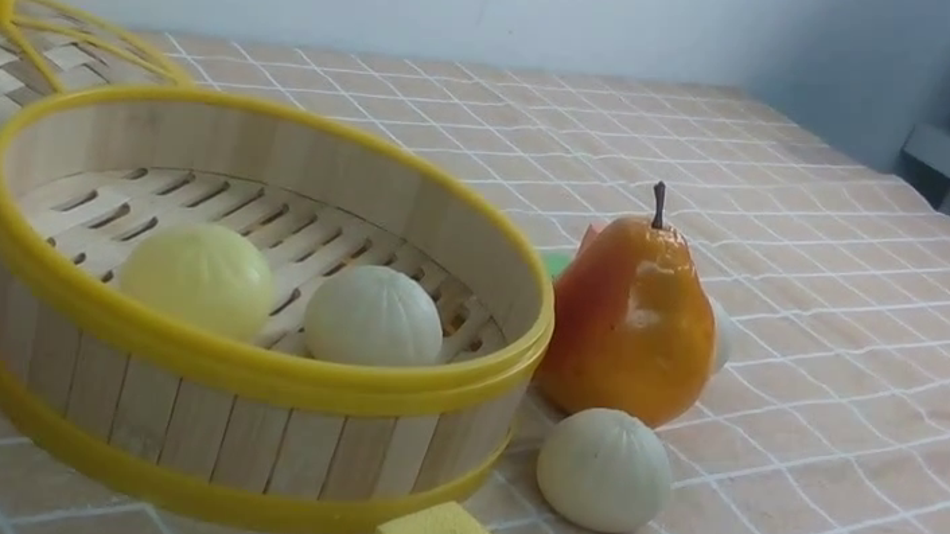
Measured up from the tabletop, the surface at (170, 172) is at 3 cm.
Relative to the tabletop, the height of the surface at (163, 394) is 4 cm.
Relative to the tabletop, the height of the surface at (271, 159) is 4 cm.
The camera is 25 cm above the tabletop.
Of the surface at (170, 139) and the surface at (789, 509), the surface at (170, 139) is higher.
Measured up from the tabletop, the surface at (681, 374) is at 4 cm.
